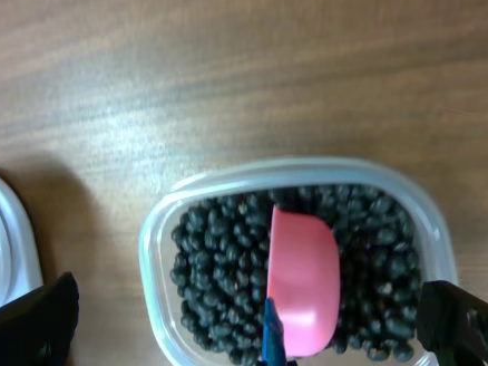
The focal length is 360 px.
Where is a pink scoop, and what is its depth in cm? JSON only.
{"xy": [303, 267], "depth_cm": 15.8}
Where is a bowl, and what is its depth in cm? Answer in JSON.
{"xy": [300, 171], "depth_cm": 16.9}
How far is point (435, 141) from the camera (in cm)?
21.3
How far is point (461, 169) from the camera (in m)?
0.209
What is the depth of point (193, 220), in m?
0.202
